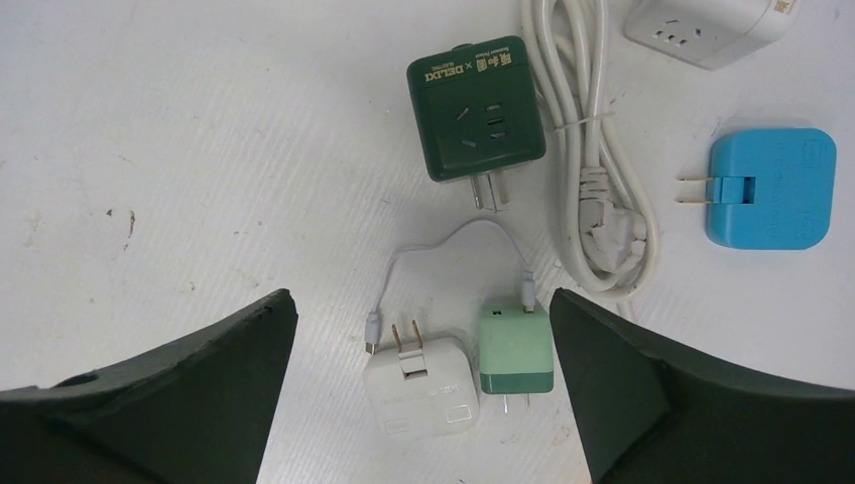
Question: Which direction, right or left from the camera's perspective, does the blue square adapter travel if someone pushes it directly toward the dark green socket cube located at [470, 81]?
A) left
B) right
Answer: A)

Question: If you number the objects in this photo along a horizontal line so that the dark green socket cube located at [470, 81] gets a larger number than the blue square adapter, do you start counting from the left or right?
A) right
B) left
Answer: A)

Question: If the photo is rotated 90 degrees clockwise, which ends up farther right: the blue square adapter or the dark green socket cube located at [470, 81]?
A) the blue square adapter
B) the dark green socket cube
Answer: B)

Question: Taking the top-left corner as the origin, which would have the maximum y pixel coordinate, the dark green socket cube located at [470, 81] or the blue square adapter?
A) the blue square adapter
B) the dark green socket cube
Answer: A)

